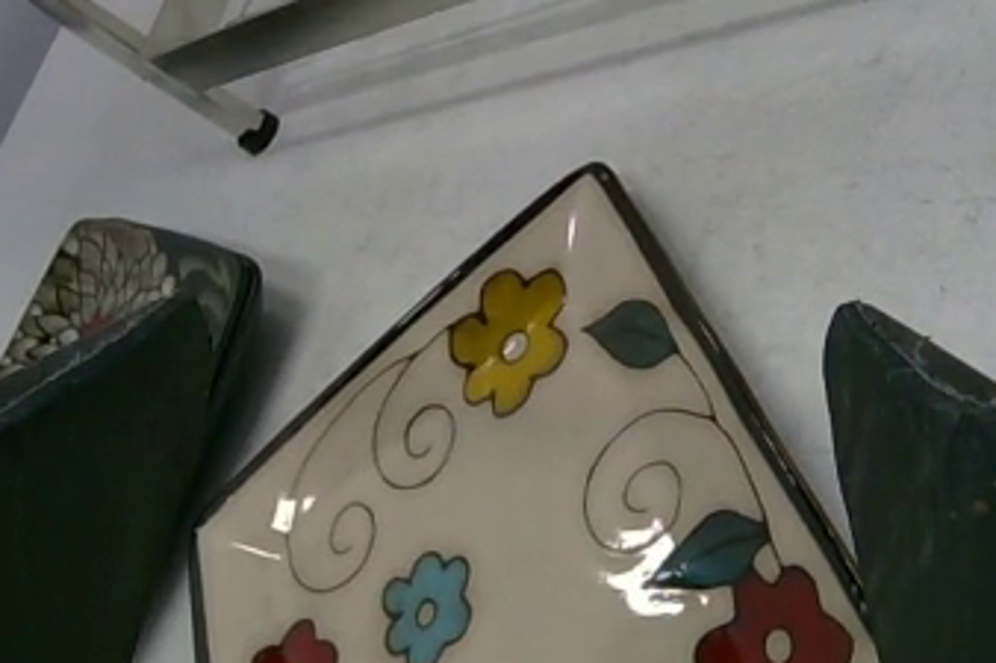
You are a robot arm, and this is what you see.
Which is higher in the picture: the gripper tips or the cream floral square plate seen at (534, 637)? The gripper tips
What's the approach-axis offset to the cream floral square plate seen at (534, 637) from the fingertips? Approximately 26 millimeters
